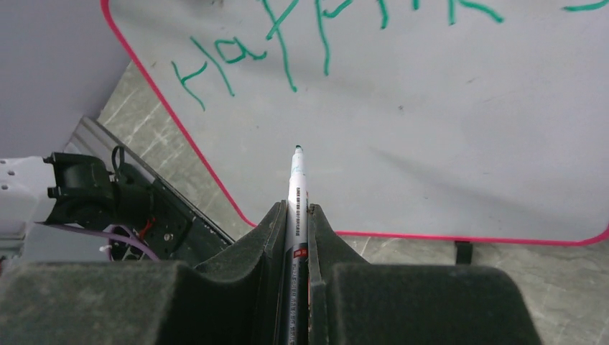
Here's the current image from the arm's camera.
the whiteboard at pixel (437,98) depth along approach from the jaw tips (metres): 0.094
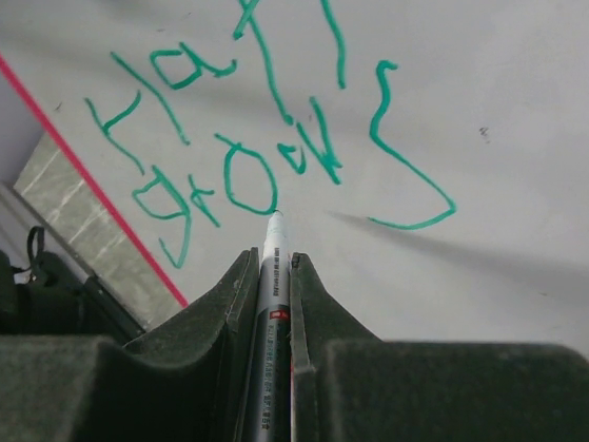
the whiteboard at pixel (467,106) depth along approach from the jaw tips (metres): 0.054
